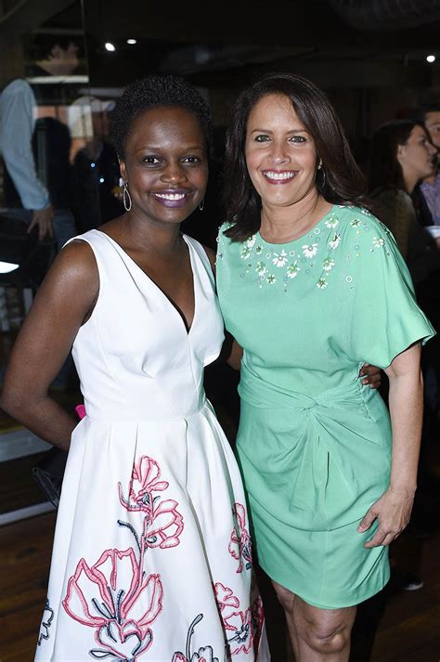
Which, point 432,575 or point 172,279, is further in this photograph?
point 432,575

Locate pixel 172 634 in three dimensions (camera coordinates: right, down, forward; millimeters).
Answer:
(-104, 662, 1571)

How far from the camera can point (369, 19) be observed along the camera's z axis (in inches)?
130

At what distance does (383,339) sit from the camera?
153 cm

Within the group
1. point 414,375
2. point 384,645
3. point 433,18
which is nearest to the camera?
point 414,375

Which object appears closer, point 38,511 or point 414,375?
point 414,375

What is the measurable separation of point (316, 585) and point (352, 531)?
165 millimetres

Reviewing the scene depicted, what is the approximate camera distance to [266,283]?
1655 mm

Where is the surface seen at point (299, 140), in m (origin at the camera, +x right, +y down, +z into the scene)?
(0.18, -0.43, 1.63)

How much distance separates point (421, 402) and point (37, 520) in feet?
7.51

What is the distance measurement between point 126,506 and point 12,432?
205 cm

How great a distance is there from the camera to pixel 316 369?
5.35ft

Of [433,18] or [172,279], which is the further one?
[433,18]

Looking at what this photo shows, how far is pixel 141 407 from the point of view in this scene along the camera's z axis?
158cm

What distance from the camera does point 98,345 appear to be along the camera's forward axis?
155 cm

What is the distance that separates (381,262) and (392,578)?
164 cm

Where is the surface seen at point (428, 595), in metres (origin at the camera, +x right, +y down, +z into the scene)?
(0.76, 0.96, 2.62)

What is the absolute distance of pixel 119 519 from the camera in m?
1.54

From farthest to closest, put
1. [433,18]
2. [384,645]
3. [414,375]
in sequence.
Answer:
[433,18] → [384,645] → [414,375]

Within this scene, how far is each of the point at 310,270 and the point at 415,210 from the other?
1958 millimetres

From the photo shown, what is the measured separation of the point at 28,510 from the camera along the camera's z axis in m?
3.38

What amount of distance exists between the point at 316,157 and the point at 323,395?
54cm

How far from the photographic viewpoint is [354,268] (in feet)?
5.05
